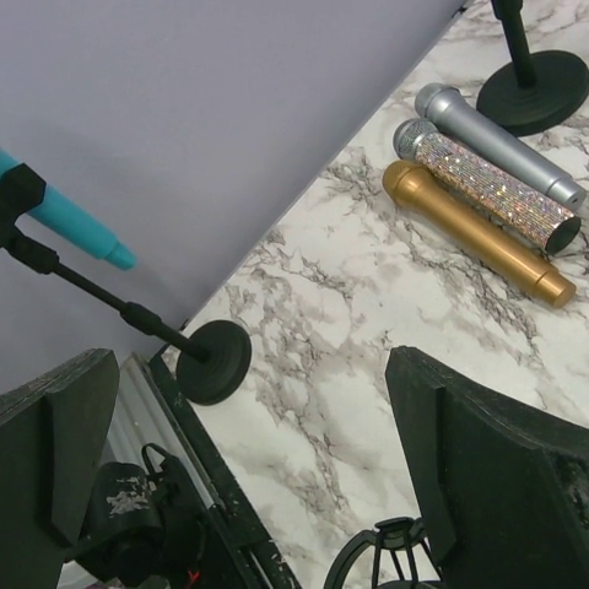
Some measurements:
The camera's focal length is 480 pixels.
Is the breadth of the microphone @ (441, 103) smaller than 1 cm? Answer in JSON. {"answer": false}
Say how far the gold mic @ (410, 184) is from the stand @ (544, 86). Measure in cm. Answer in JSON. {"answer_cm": 17.1}
